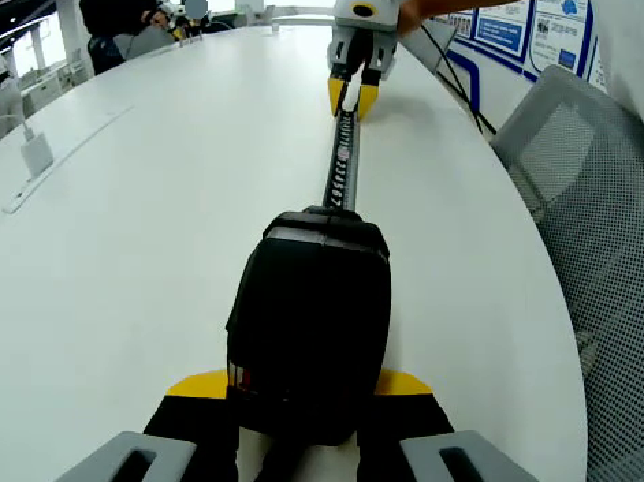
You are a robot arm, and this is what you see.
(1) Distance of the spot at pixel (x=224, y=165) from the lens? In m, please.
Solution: 0.252 m.
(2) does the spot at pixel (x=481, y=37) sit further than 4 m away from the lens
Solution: No.
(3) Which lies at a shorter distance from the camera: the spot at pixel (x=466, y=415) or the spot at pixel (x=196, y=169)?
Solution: The spot at pixel (x=466, y=415).
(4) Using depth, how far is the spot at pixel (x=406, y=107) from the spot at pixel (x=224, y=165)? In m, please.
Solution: 0.290 m.
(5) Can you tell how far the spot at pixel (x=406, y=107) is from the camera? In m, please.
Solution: 0.389 m.
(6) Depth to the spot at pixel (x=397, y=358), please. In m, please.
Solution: 0.139 m.
